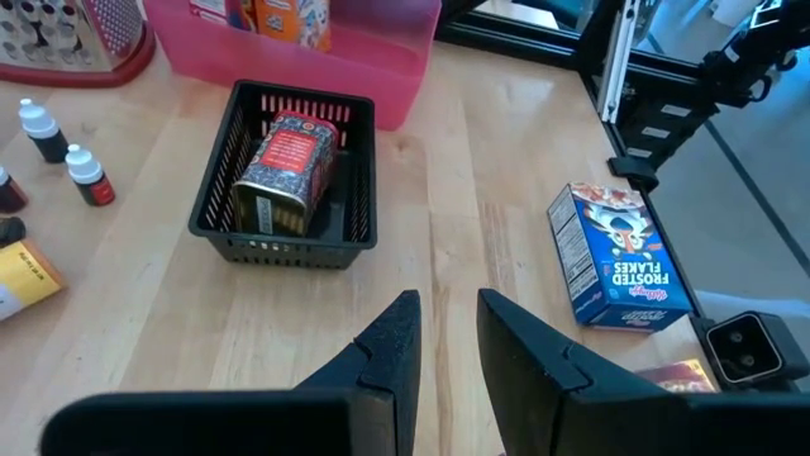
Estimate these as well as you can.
What planar move lines the claw up with the red can at (287, 166), no forward motion? Answer in meters. Digits only. Use signs: + is right and down. -0.088, -0.006
Along the viewing direction, how far away is the red can at (287, 166)? Answer in meters. Digits only. 0.262
